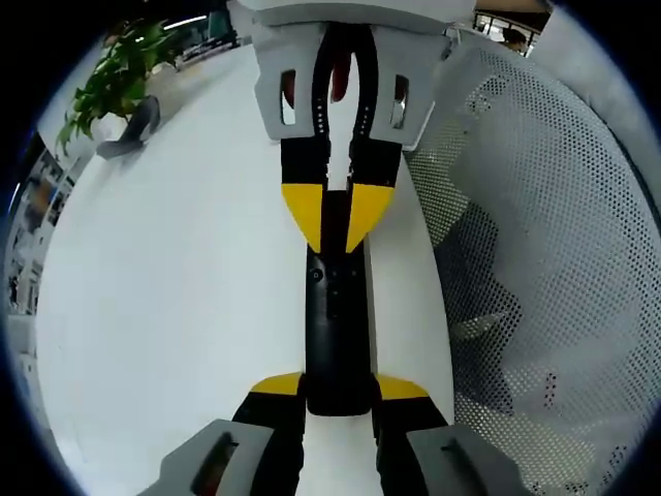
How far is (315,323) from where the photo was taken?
0.127m

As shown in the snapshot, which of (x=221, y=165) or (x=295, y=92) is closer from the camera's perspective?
(x=295, y=92)

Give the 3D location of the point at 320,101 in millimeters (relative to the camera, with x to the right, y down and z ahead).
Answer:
(-10, -73, 77)

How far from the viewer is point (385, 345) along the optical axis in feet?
0.433

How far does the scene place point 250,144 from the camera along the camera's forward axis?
20.6 centimetres

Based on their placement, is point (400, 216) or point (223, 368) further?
point (400, 216)

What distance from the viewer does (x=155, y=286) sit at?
0.144m

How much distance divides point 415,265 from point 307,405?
0.120 m

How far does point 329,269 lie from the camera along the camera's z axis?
5.37 inches

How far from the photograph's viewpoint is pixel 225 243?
15.9 cm

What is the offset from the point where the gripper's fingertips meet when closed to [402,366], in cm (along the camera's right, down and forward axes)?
(4.1, 1.4, 0.2)

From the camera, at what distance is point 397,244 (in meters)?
0.158

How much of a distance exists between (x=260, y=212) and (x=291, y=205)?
77 mm

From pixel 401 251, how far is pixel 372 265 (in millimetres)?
25

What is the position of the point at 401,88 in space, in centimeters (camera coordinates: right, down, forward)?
(2.7, -8.1, 7.2)

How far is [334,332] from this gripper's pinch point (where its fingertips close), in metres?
0.012

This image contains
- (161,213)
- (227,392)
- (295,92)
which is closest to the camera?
(295,92)

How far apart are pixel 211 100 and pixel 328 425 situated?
0.527 m

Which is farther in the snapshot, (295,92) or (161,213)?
(161,213)

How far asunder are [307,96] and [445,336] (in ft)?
0.528

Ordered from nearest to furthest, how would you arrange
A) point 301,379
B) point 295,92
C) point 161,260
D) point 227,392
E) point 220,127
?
point 295,92, point 301,379, point 227,392, point 161,260, point 220,127

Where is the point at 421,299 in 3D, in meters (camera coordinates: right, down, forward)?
(0.055, 0.023, 0.143)

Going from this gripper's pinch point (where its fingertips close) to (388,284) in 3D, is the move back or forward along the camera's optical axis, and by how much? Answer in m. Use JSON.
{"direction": "forward", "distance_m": 0.023}

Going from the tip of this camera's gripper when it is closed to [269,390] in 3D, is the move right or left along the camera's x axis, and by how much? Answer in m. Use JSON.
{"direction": "left", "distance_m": 0.030}

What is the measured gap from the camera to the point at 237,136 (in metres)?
0.215

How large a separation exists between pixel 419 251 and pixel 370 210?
6.5cm

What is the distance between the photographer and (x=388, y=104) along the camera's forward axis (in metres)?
0.076
